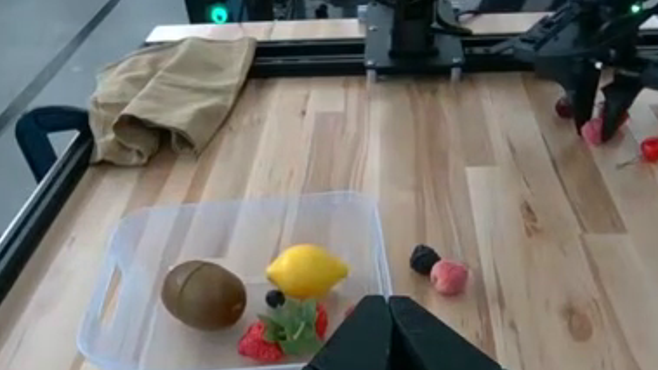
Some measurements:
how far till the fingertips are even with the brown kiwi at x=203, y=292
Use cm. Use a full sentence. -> Depth-wise, along the approach, the brown kiwi at x=203, y=292 lies in front of the fingers by 27.9cm.
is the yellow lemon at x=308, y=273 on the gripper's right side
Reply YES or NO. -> NO
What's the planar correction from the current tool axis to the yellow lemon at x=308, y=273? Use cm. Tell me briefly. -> Go 3.9cm left and 12.4cm down.
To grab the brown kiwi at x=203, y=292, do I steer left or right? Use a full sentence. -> From the hand's current position, the brown kiwi at x=203, y=292 is to the left.
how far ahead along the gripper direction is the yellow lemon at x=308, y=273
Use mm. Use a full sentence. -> The gripper's remaining advance to be level with the yellow lemon at x=308, y=273 is 294mm.
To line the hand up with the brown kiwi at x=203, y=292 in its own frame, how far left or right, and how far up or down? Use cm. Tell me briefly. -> Move the gripper 11.5cm left and 13.2cm down.
